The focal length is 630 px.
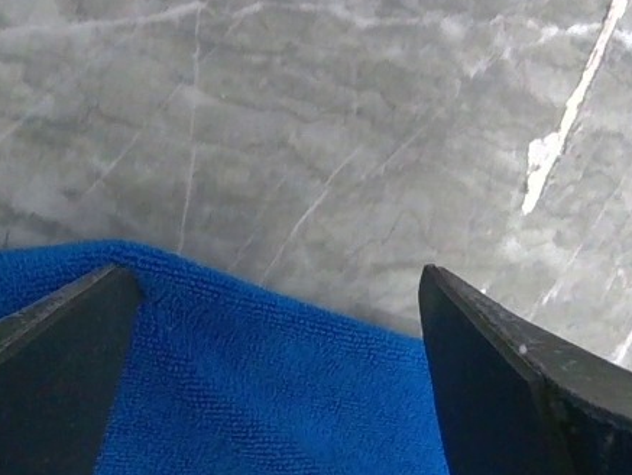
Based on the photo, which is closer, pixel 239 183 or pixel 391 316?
pixel 239 183

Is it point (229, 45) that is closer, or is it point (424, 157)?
point (229, 45)

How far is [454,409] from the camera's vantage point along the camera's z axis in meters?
0.120

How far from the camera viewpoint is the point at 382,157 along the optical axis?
0.578 ft

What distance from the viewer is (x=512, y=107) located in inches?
7.49

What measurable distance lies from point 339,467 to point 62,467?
0.312ft

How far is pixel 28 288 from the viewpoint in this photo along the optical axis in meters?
0.141

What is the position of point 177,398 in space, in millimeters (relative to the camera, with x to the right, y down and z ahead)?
(-36, 41, 162)

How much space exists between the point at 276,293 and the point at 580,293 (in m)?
0.114

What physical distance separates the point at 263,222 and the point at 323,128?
0.030 meters

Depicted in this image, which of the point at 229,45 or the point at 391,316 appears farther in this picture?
the point at 391,316

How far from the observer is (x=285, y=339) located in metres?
0.170

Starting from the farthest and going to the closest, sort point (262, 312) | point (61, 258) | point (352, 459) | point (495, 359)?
1. point (352, 459)
2. point (262, 312)
3. point (61, 258)
4. point (495, 359)

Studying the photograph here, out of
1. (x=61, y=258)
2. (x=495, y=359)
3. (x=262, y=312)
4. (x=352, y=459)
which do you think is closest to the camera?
(x=495, y=359)

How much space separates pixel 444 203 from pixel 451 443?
0.272 ft

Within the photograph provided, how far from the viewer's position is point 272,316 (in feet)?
0.549

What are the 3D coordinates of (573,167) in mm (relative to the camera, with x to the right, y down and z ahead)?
(84, -23, 205)

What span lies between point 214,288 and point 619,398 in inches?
4.13

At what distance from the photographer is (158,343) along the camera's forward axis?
15.7 centimetres

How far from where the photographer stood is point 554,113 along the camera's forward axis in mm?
197

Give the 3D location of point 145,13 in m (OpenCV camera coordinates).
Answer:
(-0.040, -0.052, 0.142)

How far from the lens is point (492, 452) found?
0.097 meters

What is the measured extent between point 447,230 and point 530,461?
11.3 centimetres
